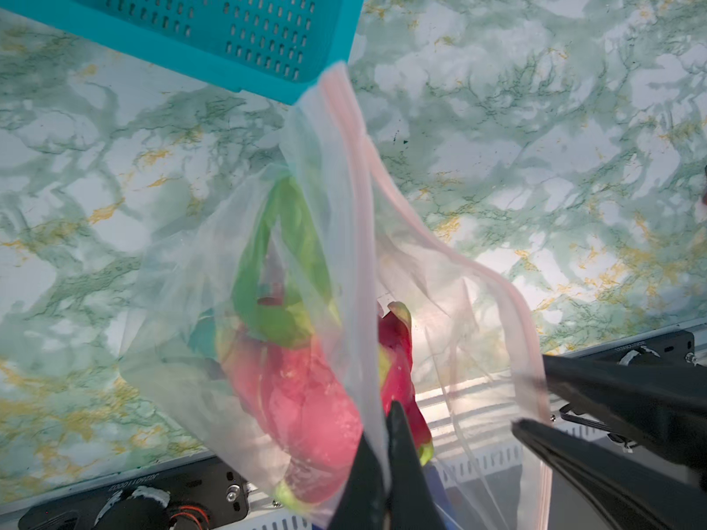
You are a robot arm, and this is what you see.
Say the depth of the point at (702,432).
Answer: 10.3 cm
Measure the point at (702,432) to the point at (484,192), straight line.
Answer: 26.6 cm
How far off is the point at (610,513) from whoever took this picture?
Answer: 10.0 cm
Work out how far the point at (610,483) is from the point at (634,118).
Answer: 43.3 cm
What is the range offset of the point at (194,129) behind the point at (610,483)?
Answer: 20.2 cm
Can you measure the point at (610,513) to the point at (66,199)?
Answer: 42.2 cm
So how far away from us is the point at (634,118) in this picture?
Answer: 33.1 cm
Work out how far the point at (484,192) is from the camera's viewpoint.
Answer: 32.9 cm
